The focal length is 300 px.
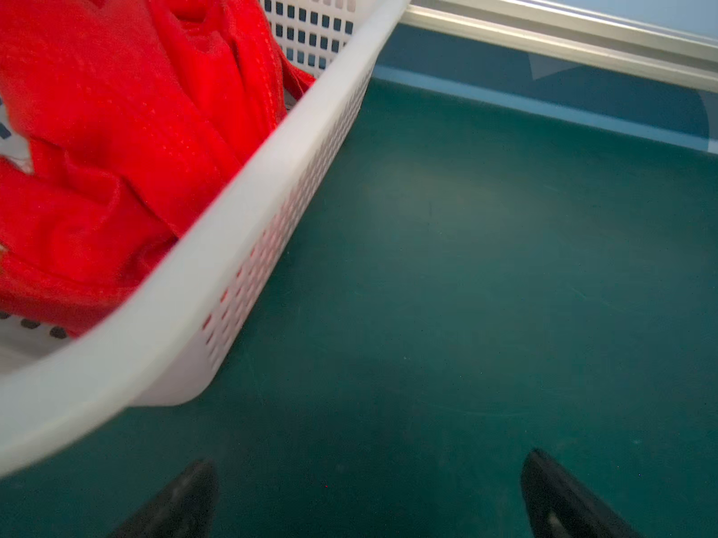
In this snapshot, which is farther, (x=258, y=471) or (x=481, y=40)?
(x=481, y=40)

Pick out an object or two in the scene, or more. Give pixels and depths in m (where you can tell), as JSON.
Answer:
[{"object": "white perforated plastic basket", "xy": [219, 242]}, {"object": "red cloth t-shirt", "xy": [102, 117], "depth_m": 0.120}]

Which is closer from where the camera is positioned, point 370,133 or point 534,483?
point 534,483

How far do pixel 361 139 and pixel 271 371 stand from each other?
0.659ft

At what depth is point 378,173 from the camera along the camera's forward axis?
24.6 cm

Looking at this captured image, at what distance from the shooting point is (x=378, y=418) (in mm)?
143

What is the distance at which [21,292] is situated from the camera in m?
0.106

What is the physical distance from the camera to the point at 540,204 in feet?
0.816

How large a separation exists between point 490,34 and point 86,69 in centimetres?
30.8

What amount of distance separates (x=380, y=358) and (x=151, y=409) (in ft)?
0.357

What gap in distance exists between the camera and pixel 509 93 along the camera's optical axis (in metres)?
0.338

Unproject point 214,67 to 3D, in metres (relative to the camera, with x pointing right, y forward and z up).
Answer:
(-0.074, 0.160, 0.097)

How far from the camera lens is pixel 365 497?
125mm

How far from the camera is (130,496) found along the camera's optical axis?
0.388 ft

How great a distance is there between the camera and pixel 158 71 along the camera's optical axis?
0.436 ft

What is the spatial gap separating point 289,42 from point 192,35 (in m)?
0.121

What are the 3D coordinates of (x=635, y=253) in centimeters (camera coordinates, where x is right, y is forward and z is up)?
(21.5, 22.9, 1.1)

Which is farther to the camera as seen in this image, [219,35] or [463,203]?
[463,203]
